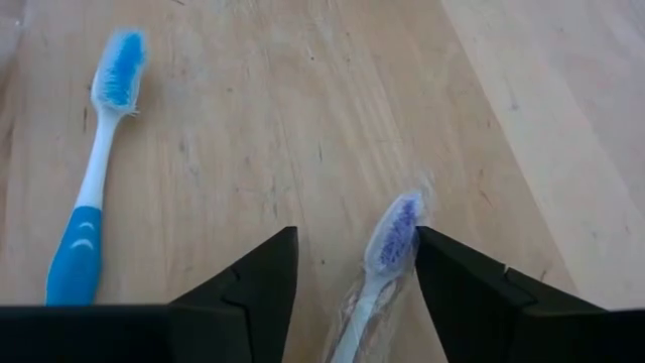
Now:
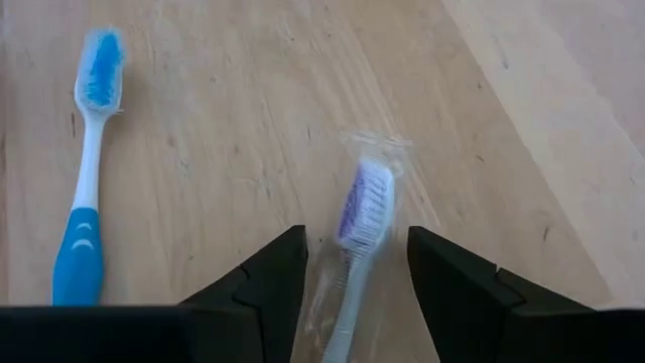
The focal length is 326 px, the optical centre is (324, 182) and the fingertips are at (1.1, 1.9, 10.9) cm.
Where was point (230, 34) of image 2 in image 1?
[251, 47]
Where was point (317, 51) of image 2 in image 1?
[335, 74]
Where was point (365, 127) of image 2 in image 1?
[376, 153]
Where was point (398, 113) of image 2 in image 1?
[408, 143]
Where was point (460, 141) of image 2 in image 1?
[465, 176]
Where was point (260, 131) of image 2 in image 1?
[272, 147]
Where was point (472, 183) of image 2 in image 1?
[474, 218]
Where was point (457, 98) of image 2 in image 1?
[466, 134]
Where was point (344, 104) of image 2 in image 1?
[357, 129]
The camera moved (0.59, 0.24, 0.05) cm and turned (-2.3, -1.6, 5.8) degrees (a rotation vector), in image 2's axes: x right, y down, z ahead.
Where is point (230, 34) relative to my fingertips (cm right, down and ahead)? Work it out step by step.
In image 1: (251, 47)
Lens distortion: small
Corrected for the turn = (251, 47) rotated by (2.3, 1.6, -5.8) degrees = (245, 40)
Shift in x = 245 − 230 = 15 px
Pixels from centre = 245 − 324 = -79 px
Depth = (focal length × move right − pixels from centre × move ahead) ÷ shift = (326 × 0.59 − (-79) × 0.05) ÷ 15 = (192.34 − (-3.95)) ÷ 15 = 196.29 ÷ 15 = 13.1 cm
Right of the camera = (x − centre x) × depth ÷ focal length = (230 − 324) × 13.1 ÷ 326 = -3.8 cm
Down from the camera = (y − centre y) × depth ÷ focal length = (34 − 182) × 13.1 ÷ 326 = -5.9 cm
From the fingertips = (right, down, depth) − fingertips = (-3.8, -5.9, 13.1) − (1.1, 1.9, 10.9) = (-4.9, -7.8, 2.2) cm
Between the fingers? no
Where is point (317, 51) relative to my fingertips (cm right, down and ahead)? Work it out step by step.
In image 1: (335, 74)
Lens distortion: small
Corrected for the turn = (335, 74) rotated by (2.3, 1.6, -5.8) degrees = (333, 58)
Shift in x = 333 − 317 = 16 px
Pixels from centre = 333 − 324 = 9 px
Depth = (focal length × move right − pixels from centre × move ahead) ÷ shift = (326 × 0.59 − 9 × 0.05) ÷ 16 = (192.34 − 0.45) ÷ 16 = 191.89 ÷ 16 = 12.0 cm
Right of the camera = (x − centre x) × depth ÷ focal length = (317 − 324) × 12.0 ÷ 326 = -0.3 cm
Down from the camera = (y − centre y) × depth ÷ focal length = (51 − 182) × 12.0 ÷ 326 = -4.8 cm
From the fingertips = (right, down, depth) − fingertips = (-0.3, -4.8, 12.0) − (1.1, 1.9, 10.9) = (-1.4, -6.7, 1.1) cm
Between the fingers? no
